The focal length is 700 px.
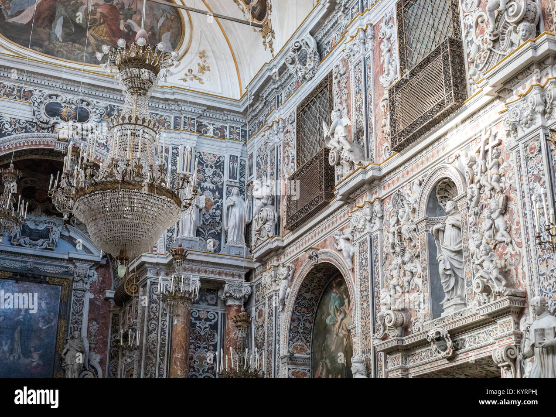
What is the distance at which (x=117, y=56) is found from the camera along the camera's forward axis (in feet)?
32.2

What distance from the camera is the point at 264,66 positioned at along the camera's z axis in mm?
15296

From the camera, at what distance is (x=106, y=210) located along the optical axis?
8869 mm

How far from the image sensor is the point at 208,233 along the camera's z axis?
1549 centimetres

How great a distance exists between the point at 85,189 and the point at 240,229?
22.3 ft

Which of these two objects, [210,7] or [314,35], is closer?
[314,35]

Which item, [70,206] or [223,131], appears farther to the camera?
[223,131]

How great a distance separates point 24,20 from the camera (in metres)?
16.0

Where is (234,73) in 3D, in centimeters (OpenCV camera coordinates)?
(-105, -329, 1714)

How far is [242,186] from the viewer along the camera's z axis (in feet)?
53.1

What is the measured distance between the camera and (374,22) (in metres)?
11.8

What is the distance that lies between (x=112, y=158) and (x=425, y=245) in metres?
4.28

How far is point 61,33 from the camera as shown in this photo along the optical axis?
53.4 feet

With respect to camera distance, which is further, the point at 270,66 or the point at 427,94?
the point at 270,66

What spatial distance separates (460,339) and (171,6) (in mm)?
10871

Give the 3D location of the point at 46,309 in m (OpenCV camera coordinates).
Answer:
(-5.84, 2.55, 17.73)

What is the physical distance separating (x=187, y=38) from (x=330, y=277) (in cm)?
773

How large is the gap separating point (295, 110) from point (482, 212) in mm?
6546

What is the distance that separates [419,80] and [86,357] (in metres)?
11.7

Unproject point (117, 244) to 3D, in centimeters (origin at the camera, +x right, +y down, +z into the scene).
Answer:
(-206, 46, 904)

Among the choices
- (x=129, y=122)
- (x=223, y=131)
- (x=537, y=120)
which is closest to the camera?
(x=537, y=120)

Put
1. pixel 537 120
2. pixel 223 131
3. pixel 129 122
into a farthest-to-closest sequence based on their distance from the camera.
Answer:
pixel 223 131
pixel 129 122
pixel 537 120

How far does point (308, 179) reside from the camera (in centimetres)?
1288
